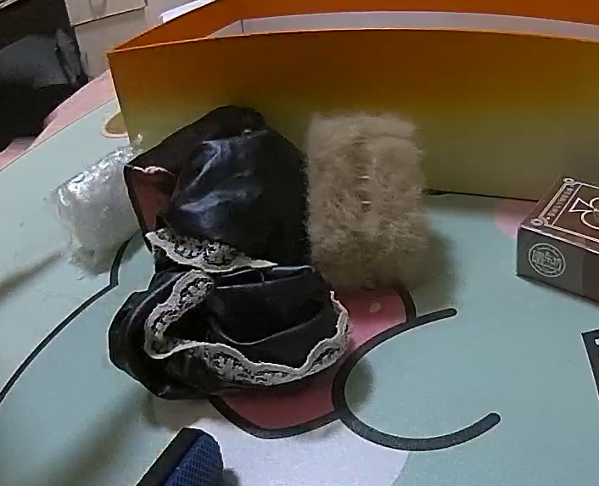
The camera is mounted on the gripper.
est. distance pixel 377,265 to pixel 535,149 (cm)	8
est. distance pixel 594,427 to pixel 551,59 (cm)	12
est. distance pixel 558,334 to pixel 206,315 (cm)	10
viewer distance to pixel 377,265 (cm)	15
